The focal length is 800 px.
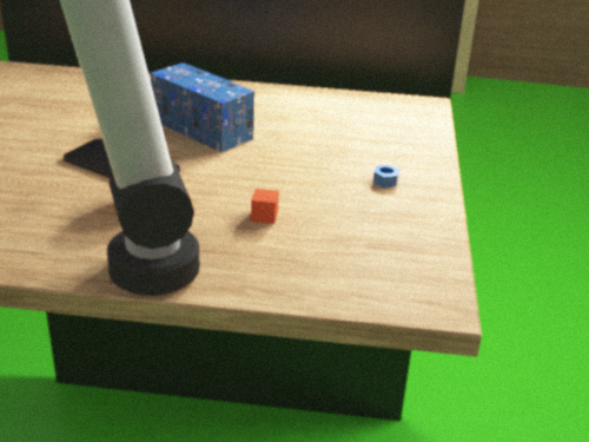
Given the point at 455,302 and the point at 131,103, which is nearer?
the point at 131,103

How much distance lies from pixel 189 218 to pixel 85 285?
0.14 metres

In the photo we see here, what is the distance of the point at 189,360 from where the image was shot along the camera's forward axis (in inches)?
70.96

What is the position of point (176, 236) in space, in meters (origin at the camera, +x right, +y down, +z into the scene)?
(-0.119, 0.015, 0.810)

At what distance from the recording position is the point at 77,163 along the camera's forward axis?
1.07 meters

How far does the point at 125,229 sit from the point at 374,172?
390mm

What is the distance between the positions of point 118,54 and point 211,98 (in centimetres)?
38.8

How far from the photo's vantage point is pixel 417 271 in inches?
35.14

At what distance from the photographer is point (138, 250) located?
827 millimetres

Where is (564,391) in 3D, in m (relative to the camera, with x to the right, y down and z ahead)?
(0.653, 0.412, 1.932)

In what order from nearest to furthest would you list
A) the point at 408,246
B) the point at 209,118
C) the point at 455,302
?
1. the point at 455,302
2. the point at 408,246
3. the point at 209,118

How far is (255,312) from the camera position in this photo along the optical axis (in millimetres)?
819

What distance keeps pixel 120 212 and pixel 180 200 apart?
59 millimetres

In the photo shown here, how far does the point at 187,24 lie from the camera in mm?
1404

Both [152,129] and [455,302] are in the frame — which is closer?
[152,129]

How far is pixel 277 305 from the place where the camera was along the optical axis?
2.718ft

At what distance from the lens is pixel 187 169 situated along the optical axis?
3.537 ft
